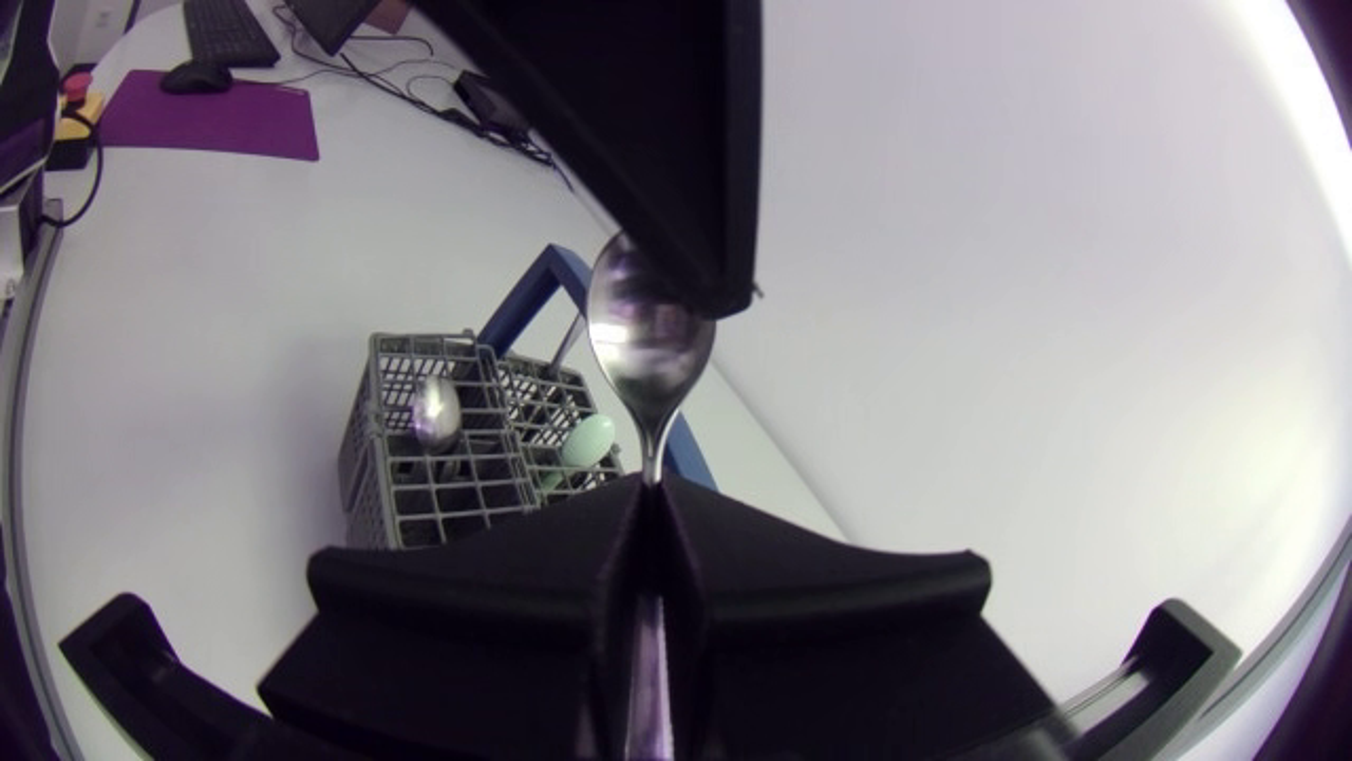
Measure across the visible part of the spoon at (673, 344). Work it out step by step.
True size ≈ 2.7 cm
Edge pixels: (604, 371), (714, 329)
Size in the image = √((714 − 604)² + (371 − 329)²) = 118 px
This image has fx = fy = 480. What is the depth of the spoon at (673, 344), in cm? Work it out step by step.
Depth = focal length × true size / size in the image = 480 × 2.7 / 118 = 11.0 cm
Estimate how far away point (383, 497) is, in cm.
17.4
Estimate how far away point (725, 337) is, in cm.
80.8
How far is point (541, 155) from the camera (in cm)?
96.6
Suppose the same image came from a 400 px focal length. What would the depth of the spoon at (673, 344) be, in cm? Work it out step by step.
Depth = focal length × true size / size in the image = 400 × 2.7 / 118 = 9.2 cm
